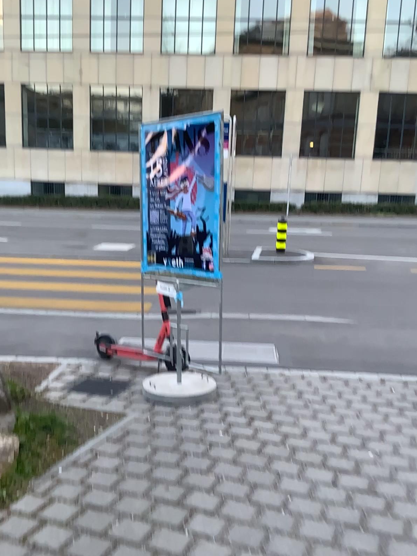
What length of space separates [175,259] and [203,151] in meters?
0.92

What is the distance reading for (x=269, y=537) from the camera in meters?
2.58

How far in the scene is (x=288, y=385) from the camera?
497cm

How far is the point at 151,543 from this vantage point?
8.16ft

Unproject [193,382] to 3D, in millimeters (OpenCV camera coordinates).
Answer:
(-126, 877, 4702)

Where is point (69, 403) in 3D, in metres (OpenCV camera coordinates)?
(-1.04, 0.94, 4.16)

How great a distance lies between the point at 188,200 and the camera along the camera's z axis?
14.5 feet

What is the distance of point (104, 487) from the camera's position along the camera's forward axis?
2.97m

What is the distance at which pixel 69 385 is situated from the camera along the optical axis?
4510 millimetres

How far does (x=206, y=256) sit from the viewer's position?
4354mm

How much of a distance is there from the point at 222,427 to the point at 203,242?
139 centimetres

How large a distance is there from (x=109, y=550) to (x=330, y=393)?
110 inches

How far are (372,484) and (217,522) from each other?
992 mm

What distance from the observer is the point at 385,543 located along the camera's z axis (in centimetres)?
260

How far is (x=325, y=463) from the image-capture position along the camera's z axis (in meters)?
3.39

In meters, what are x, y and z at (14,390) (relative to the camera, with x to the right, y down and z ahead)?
(-1.28, 0.74, 3.68)

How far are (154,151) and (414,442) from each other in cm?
296

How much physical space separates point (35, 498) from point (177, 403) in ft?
5.31
